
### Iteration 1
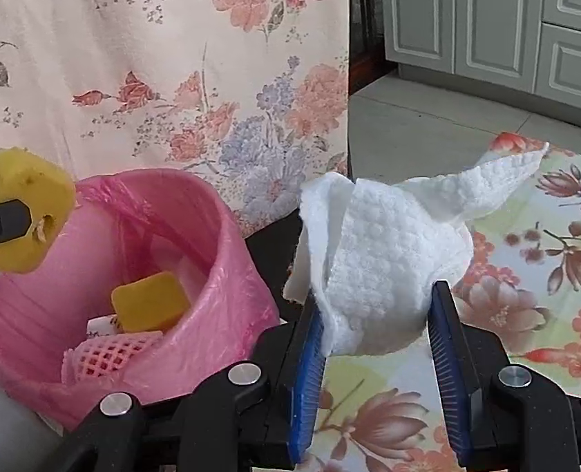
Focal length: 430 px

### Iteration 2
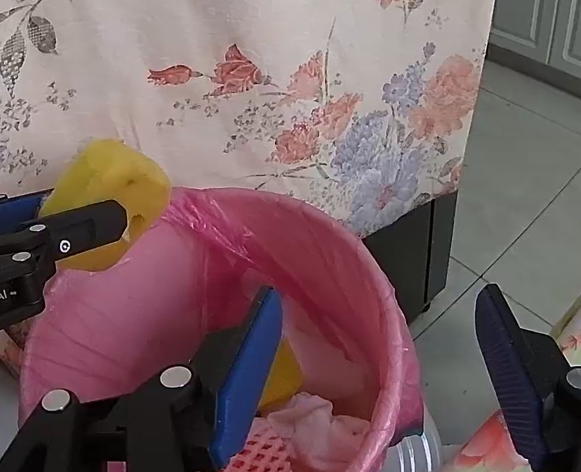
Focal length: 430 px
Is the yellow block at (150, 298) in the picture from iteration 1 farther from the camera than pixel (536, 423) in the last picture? Yes
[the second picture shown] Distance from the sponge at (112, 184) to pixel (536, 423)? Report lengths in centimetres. Around 17.5 cm
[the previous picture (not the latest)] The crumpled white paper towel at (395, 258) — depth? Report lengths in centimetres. Around 10.3 cm
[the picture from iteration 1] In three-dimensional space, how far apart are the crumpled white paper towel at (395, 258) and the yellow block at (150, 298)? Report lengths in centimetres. Around 30.8 cm
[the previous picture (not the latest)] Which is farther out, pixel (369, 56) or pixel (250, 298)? Pixel (369, 56)
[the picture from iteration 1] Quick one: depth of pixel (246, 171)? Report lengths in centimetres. Around 58.8 cm
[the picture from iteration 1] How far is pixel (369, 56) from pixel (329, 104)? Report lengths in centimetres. Around 155.9 cm
